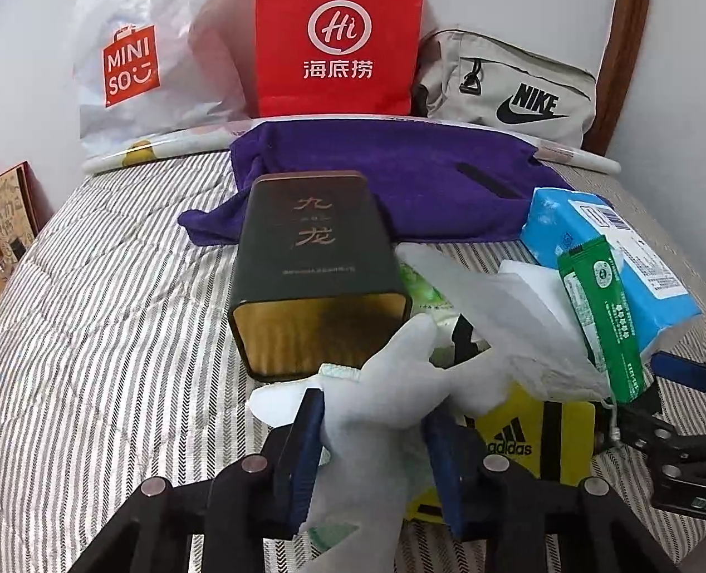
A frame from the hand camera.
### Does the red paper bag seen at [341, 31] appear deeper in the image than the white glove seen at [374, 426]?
Yep

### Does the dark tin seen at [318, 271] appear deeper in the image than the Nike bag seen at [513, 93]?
Nope

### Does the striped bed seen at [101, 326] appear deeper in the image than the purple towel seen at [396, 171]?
Nope

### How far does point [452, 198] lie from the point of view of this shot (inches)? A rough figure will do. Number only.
10

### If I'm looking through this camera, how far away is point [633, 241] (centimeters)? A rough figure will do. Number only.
21

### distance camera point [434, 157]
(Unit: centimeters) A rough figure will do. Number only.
40

